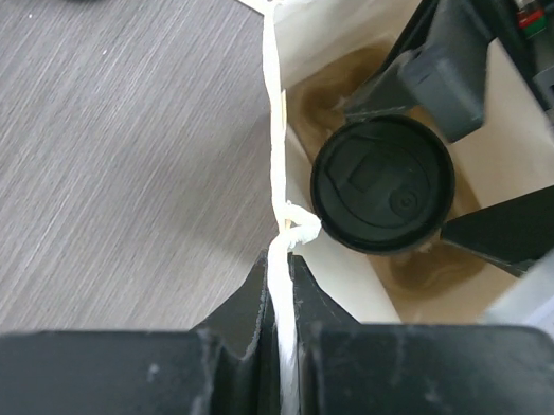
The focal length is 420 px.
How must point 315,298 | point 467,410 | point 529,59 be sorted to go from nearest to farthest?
point 467,410 < point 315,298 < point 529,59

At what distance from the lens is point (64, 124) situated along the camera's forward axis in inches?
14.09

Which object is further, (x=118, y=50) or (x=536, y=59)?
(x=118, y=50)

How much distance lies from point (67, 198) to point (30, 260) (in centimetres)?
6.1

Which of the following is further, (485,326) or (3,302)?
(3,302)

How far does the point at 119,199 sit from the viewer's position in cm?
36.6

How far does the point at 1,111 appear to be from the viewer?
1.148 feet

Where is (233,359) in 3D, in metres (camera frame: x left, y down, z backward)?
(0.004, 0.016, -0.043)

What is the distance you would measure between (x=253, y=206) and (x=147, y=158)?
103 millimetres

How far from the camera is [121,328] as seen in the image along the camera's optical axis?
1.269 ft

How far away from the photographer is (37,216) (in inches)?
14.02

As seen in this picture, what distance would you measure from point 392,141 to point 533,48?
0.331 feet

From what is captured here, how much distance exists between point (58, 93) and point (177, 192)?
0.421ft

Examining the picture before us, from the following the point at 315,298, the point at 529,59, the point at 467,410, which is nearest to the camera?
the point at 467,410

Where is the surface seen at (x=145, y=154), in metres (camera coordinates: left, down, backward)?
(0.115, -0.047, -0.369)

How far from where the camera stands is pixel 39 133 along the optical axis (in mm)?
355

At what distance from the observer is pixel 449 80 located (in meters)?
0.094

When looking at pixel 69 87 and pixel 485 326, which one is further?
pixel 69 87

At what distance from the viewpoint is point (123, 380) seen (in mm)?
32

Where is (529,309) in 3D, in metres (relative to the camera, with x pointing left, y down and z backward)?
(-0.045, 0.018, -0.072)

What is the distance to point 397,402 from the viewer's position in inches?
1.20

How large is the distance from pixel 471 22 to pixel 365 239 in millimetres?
137

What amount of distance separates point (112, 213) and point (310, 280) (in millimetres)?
297
